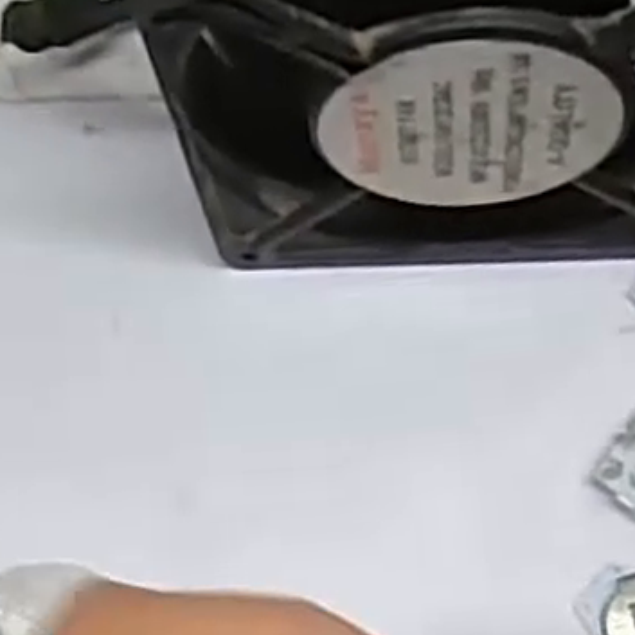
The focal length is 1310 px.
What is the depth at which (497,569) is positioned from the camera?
0.295m

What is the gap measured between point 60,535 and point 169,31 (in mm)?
123

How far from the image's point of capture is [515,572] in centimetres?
29.4

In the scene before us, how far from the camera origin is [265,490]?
1.001ft

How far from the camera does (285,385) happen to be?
31.3cm

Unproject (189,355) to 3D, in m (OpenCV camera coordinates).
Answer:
(-0.030, 0.009, 0.315)

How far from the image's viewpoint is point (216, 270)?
12.67 inches

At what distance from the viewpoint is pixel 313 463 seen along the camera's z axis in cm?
30.8

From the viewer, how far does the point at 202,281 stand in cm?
32.1

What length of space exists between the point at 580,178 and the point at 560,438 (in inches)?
2.43

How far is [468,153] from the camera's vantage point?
0.907 feet

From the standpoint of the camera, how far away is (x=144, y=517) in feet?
0.994

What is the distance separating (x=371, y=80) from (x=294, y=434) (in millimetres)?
94

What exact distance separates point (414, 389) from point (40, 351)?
0.298ft

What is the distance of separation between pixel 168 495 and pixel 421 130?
0.104 meters

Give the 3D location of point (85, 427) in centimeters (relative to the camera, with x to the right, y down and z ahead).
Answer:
(-5.5, 2.6, 31.2)

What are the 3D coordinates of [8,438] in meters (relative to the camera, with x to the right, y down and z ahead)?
(-0.073, 0.029, 0.312)

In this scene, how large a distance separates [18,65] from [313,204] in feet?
0.323
